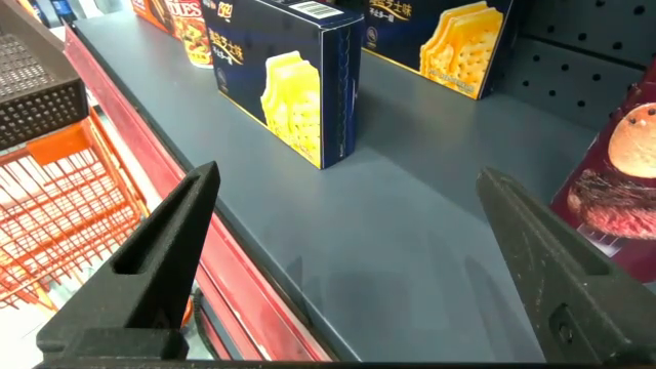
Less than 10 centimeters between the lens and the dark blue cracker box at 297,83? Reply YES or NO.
NO

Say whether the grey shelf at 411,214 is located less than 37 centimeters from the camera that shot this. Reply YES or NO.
YES

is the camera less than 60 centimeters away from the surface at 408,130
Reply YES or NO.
YES

